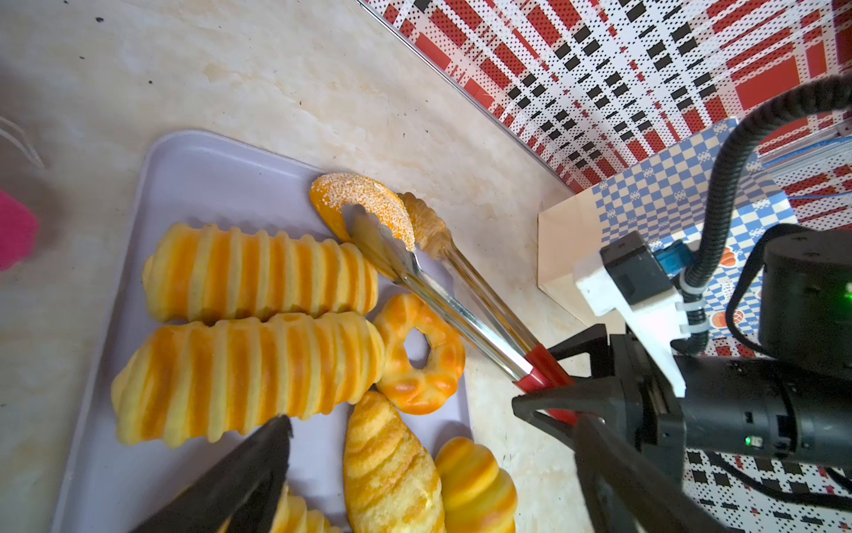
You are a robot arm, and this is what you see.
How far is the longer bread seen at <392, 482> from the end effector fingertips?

5.7 inches

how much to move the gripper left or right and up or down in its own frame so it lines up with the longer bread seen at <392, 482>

left by 1.0 inches; down by 5.1 inches

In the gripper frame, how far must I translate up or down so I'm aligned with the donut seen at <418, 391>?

down by 4.7 inches

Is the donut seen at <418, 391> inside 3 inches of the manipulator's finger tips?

no

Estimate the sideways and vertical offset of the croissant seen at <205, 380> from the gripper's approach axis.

left by 4.5 inches; down by 1.2 inches

